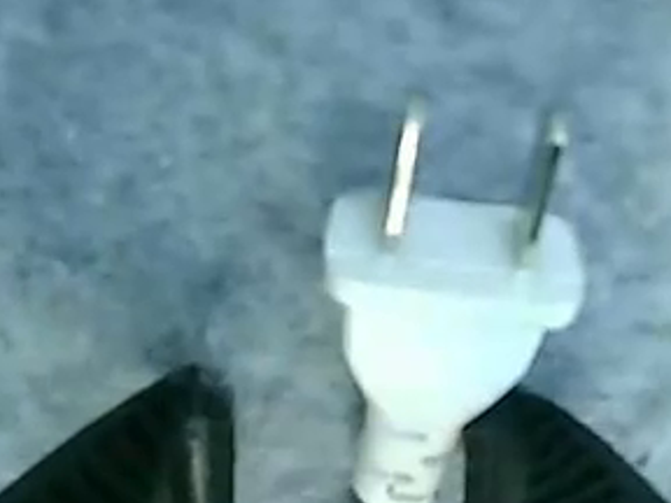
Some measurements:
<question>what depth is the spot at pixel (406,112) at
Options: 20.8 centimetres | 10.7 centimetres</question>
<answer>10.7 centimetres</answer>
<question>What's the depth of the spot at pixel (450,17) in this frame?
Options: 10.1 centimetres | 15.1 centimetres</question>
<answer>10.1 centimetres</answer>
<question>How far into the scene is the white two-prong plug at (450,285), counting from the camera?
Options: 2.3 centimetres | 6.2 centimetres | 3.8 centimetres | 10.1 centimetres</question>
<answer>10.1 centimetres</answer>
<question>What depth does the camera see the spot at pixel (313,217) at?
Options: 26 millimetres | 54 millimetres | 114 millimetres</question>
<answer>114 millimetres</answer>
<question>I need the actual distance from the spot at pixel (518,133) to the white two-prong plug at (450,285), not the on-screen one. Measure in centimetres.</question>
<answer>1.8 centimetres</answer>
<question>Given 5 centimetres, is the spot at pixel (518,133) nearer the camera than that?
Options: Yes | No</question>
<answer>No</answer>
